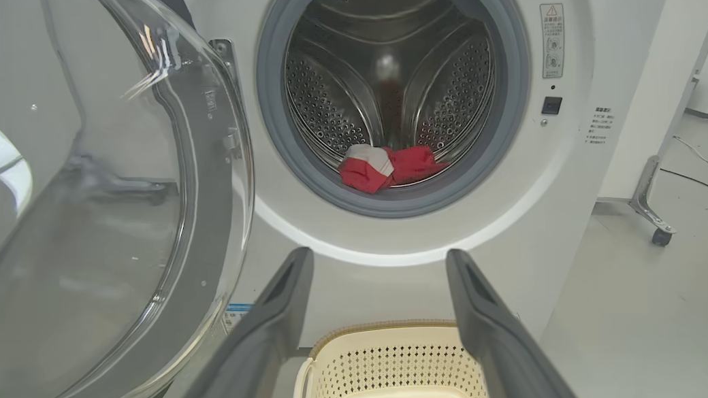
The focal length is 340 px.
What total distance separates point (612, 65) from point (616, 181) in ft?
2.841

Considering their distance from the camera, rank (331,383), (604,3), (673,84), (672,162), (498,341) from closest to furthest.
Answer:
(498,341) → (604,3) → (331,383) → (673,84) → (672,162)

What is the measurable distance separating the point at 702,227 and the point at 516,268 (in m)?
1.030

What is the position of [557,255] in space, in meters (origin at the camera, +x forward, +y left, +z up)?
(0.473, -0.304, -0.085)

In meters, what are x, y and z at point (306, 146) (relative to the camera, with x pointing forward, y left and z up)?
(0.468, 0.063, 0.071)

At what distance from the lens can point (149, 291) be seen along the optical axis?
12.08 inches

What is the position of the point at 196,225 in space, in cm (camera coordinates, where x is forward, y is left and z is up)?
(33.4, 14.9, -2.6)

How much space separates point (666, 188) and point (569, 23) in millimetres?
1402

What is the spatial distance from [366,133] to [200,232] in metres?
0.467

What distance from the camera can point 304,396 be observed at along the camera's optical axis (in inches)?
17.23

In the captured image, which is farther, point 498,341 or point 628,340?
point 628,340

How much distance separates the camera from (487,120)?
433 mm

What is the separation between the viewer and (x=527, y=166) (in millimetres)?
428

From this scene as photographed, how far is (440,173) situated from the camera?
1.609 feet

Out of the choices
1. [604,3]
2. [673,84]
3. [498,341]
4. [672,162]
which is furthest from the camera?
[672,162]

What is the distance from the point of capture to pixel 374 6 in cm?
58.5

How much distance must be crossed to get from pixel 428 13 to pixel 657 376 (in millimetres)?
776

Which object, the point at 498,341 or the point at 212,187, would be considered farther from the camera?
the point at 212,187

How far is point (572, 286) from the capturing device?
0.756 meters

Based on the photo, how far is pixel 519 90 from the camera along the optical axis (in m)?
0.383

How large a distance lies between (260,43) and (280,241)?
0.256 metres

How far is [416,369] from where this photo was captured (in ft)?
1.717

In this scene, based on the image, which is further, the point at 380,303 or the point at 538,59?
the point at 380,303
